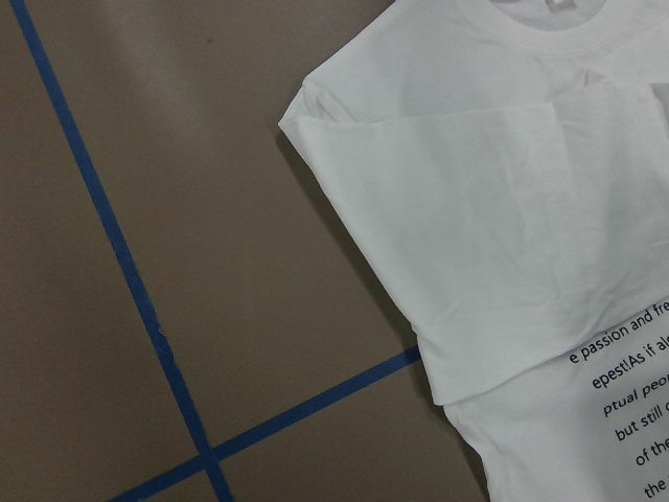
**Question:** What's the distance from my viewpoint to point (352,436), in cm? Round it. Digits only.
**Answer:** 34

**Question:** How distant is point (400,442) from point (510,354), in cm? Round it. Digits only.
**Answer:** 10

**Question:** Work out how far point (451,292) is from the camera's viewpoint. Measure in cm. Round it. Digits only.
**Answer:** 36

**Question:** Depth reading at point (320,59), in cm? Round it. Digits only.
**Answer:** 39

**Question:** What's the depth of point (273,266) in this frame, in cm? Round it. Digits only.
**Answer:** 36

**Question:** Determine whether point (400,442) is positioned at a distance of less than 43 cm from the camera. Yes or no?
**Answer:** Yes.

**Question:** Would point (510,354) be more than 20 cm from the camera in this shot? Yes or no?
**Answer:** Yes.

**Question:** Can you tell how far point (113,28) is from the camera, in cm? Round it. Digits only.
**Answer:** 38

